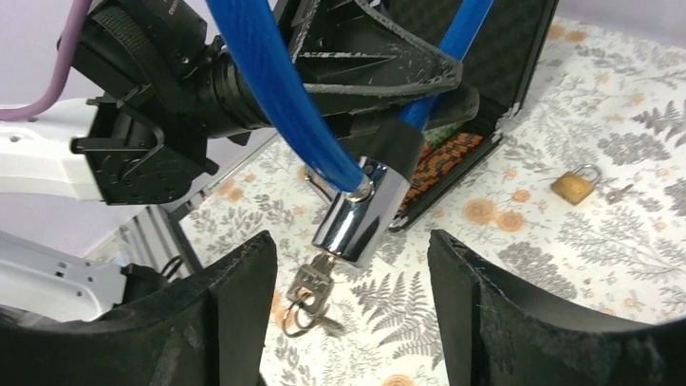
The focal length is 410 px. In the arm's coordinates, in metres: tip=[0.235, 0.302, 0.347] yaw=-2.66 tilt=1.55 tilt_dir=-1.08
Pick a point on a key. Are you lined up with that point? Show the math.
Key: at (617, 194)
Where the gripper would land if it went straight down: (351, 238)
Gap right in the picture ≈ 0.195 m
Gap up in the picture ≈ 0.211 m
Picture right, in the arm's axes = (cos(yaw), sin(yaw)) = (cos(-2.66), sin(-2.66)) = (-0.886, -0.463)
Picture up, in the arm's axes = (-sin(yaw), cos(yaw)) = (0.463, -0.886)
Move = gap right × picture right + gap up × picture up = 0.195 × (-0.886, -0.463) + 0.211 × (0.463, -0.886) = (-0.075, -0.277) m
New position = tip + move = (0.235, 0.302) + (-0.075, -0.277) = (0.160, 0.025) m
Length of the move = √((-0.075)² + (-0.277)²) = 0.287 m
Lined up (within 0.02 m)? 0.287 ≥ 0.02, so no
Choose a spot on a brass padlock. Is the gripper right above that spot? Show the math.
Brass padlock: at (572, 187)
Where the gripper would land if it went straight down: (351, 238)
Gap right in the picture ≈ 0.151 m
Gap up in the picture ≈ 0.227 m
Picture right, in the arm's axes = (cos(yaw), sin(yaw)) = (cos(-2.66), sin(-2.66)) = (-0.886, -0.463)
Picture up, in the arm's axes = (-sin(yaw), cos(yaw)) = (0.463, -0.886)
Move = gap right × picture right + gap up × picture up = 0.151 × (-0.886, -0.463) + 0.227 × (0.463, -0.886) = (-0.029, -0.271) m
New position = tip + move = (0.235, 0.302) + (-0.029, -0.271) = (0.206, 0.031) m
Length of the move = √((-0.029)² + (-0.271)²) = 0.273 m
Lined up (within 0.02 m)? 0.273 ≥ 0.02, so no
